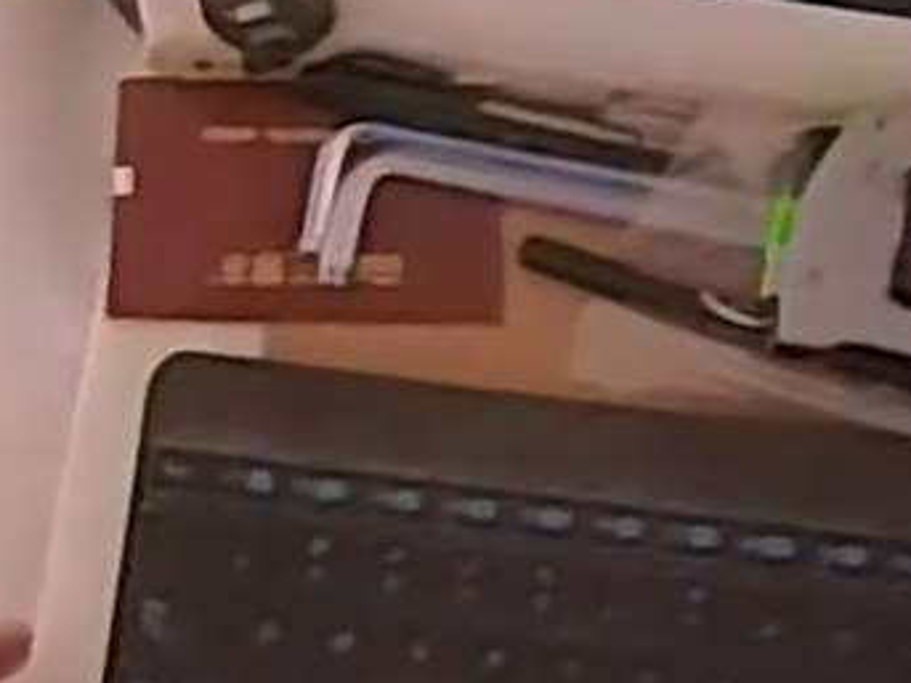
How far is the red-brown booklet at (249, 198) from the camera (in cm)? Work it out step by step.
Endpoints: (112, 198), (501, 208)
Real size ≈ 10.3 cm
Apparent size = √((501 - 112)² + (208 - 198)²) = 389 px
Focal length ≈ 2000 px
Distance = focal length × real size / apparent size = 2000 × 10.3 / 389 = 53.0 cm
